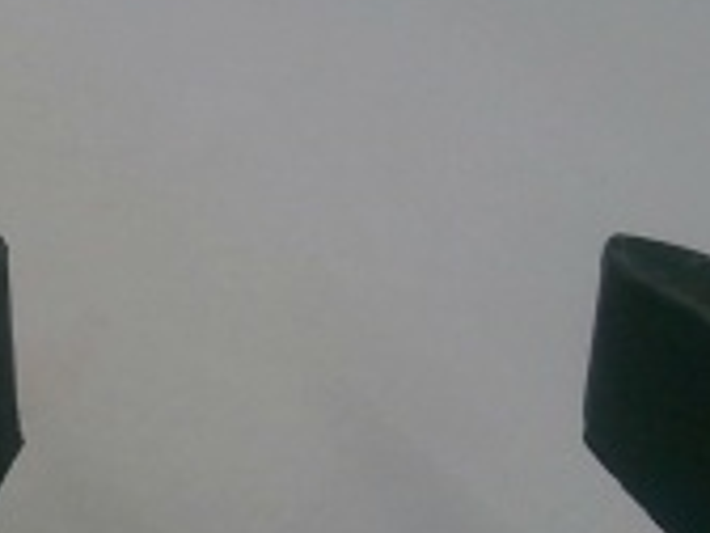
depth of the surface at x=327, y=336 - 22cm
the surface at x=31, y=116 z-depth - 26cm
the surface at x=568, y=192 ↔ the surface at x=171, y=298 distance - 13cm
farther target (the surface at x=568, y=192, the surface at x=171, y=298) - The surface at x=568, y=192
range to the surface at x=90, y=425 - 19cm
